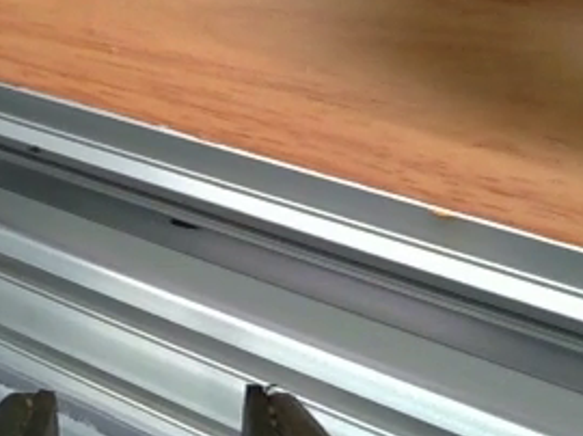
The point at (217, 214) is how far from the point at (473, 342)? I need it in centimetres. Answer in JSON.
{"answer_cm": 5.4}
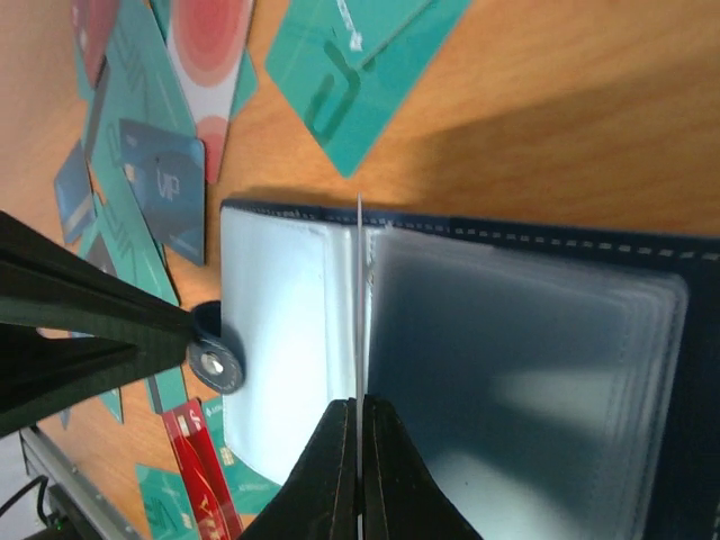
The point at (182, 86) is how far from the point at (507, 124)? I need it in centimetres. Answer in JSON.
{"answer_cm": 14.2}
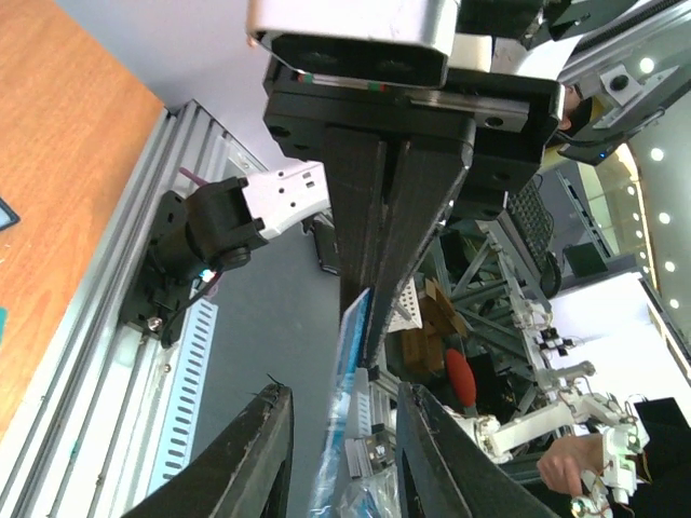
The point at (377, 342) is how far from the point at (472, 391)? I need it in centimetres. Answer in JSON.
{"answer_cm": 281.0}
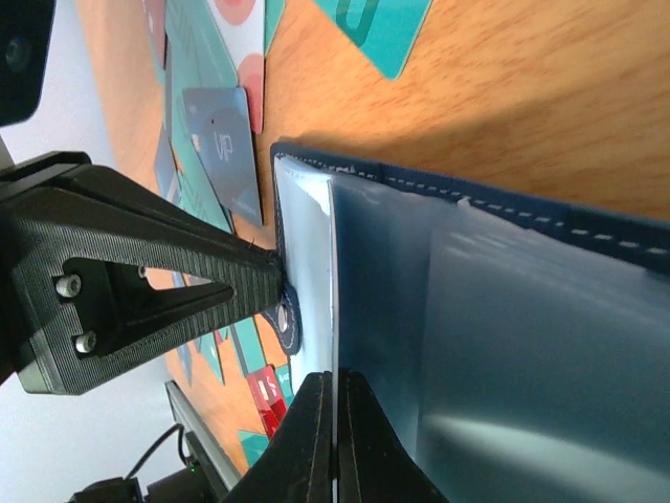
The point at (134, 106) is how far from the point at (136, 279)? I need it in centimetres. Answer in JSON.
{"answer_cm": 27.7}
